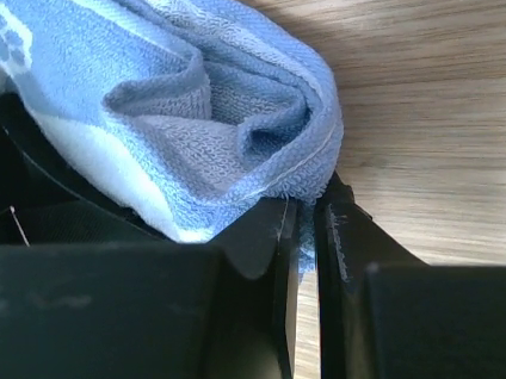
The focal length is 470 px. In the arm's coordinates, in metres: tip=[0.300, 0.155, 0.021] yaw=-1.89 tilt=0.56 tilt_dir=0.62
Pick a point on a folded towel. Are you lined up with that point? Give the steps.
Folded towel: at (172, 101)
Spot straight below the gripper: (321, 164)
Error right in the picture ≈ -0.041 m
Error up in the picture ≈ 0.024 m
Picture right, in the arm's axes = (cos(yaw), sin(yaw)) = (cos(-1.89), sin(-1.89)) = (-0.314, -0.949)
Picture up, in the arm's axes = (-sin(yaw), cos(yaw)) = (0.949, -0.314)
Move = error right * picture right + error up * picture up = -0.041 * (-0.314, -0.949) + 0.024 * (0.949, -0.314) = (0.036, 0.031) m
New position = tip + move = (0.300, 0.155) + (0.036, 0.031) = (0.336, 0.186) m
Length of the move = sqrt(0.036^2 + 0.031^2) = 0.048 m
Lined up (within 0.02 m)? 0.048 >= 0.02, so no
